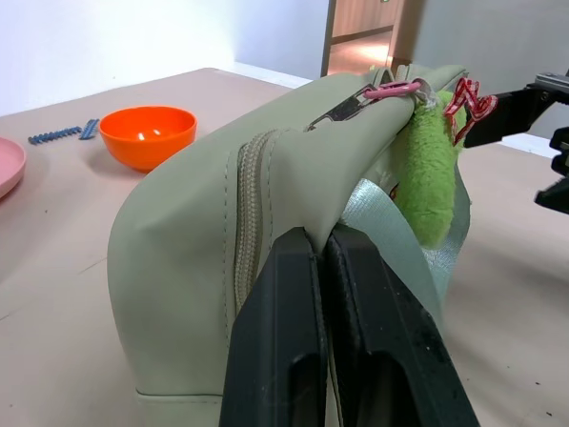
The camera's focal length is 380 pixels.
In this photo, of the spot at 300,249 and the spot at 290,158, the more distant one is the spot at 290,158.
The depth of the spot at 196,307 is 4.9 in.
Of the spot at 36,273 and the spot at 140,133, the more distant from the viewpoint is the spot at 140,133.
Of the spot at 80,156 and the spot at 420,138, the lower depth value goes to the spot at 420,138.
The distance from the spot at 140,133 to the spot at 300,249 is 17.7 in.
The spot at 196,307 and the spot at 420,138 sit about 3.7 in from each other.
